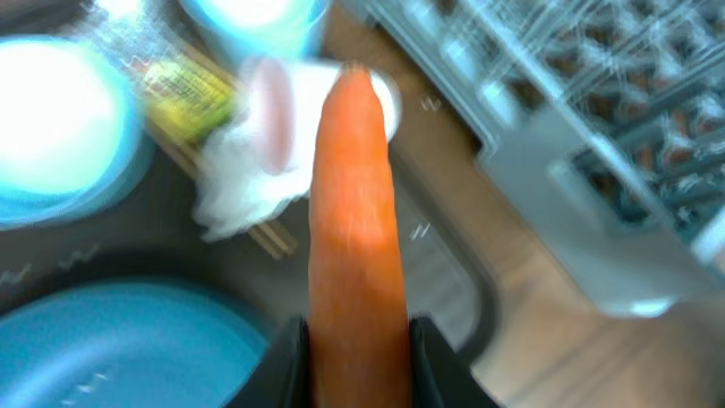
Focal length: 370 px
Question: What's the z-distance of the chopstick at (x=266, y=236) from the camera in centimeters?
Answer: 26.4

Question: Report the depth value at the crumpled tissue at (x=237, y=194). In centimeters, please.
Answer: 24.4

Question: Quick one: depth of the pink cup at (x=272, y=113) in centimeters?
Answer: 20.6

Question: please estimate depth for the spot at (x=583, y=219)
In centimeters, please.
Answer: 24.6

Question: Give me the direct distance from the crumpled tissue at (x=237, y=194) to the wrapper at (x=181, y=84). In centimeters, please.
Answer: 10.3

Question: Report the point-to-point distance between the pink cup at (x=272, y=113) and the chopstick at (x=266, y=236). In centimeters, please.
Answer: 9.6

Question: depth from camera for the wrapper at (x=181, y=84)
In centimeters, please.
Answer: 27.4

